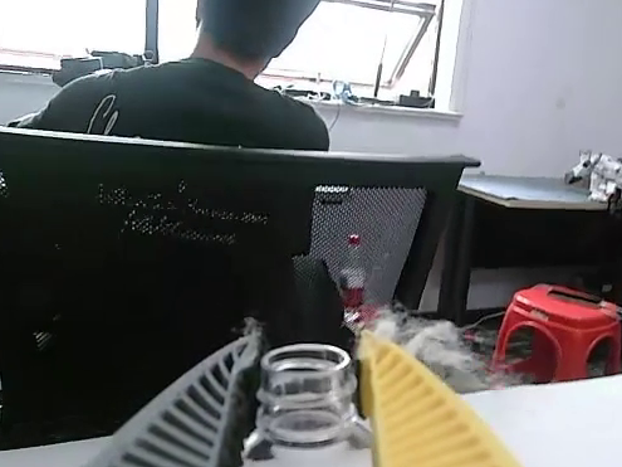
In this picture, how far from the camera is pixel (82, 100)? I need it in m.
around 0.703 m
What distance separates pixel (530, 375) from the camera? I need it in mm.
around 1935 mm
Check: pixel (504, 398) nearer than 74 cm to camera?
yes
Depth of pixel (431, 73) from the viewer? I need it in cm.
around 241.5 cm
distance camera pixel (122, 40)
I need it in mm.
around 2166 mm
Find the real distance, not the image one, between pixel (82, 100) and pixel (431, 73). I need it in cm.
around 195.9 cm
